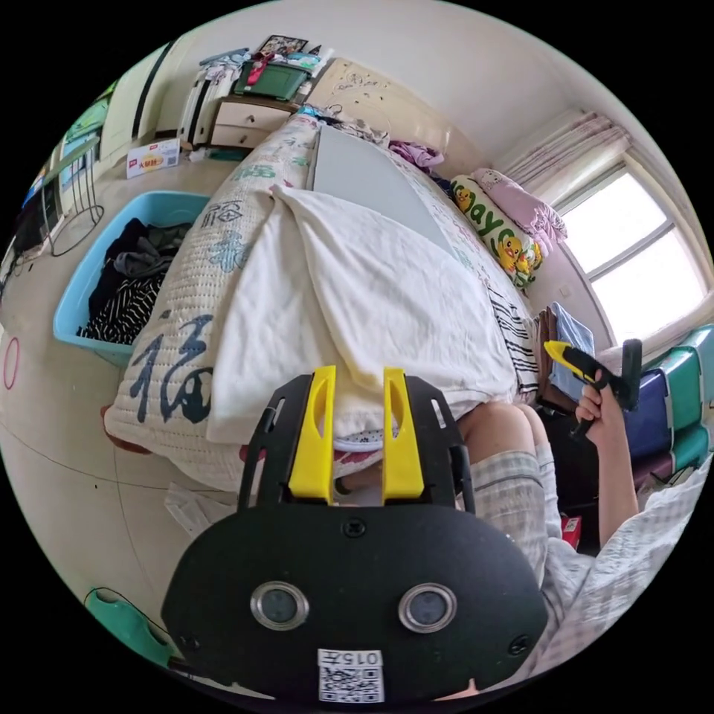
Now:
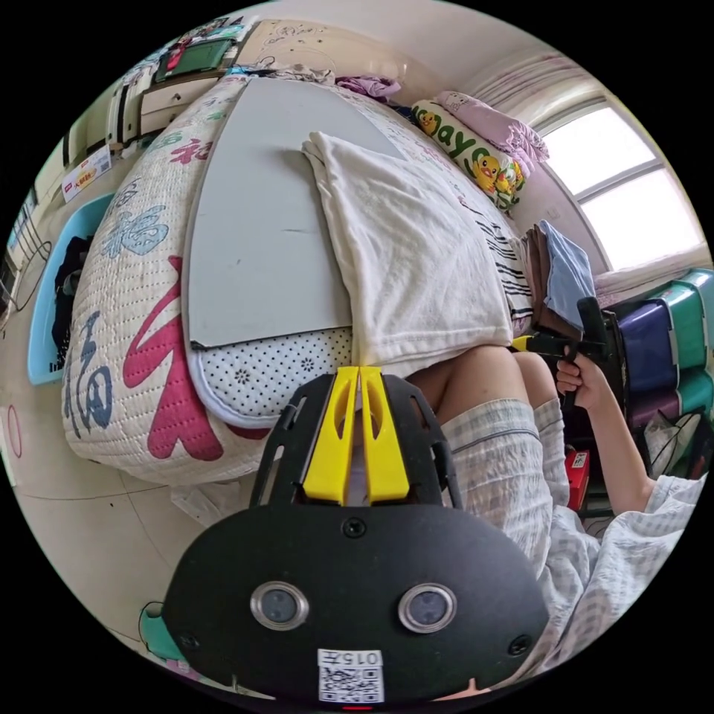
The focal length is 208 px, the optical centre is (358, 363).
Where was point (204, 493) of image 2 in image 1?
[201, 507]
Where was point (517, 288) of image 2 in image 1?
[526, 365]
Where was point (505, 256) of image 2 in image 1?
[518, 335]
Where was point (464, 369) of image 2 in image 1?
[480, 425]
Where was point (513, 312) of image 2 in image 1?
[521, 386]
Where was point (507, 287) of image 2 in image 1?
[517, 364]
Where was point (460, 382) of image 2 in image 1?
[479, 438]
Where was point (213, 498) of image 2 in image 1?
[207, 514]
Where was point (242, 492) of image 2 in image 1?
hidden
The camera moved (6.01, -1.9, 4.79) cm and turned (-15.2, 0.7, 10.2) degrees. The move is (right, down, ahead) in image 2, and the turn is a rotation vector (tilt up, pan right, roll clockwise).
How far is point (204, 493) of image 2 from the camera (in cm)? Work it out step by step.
In image 1: (201, 507)
Lens distortion: too large to triangulate
Depth by eye ~ 38.5 cm
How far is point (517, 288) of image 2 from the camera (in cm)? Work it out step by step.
In image 1: (526, 365)
Lens distortion: too large to triangulate
Depth by eye ~ 44.4 cm
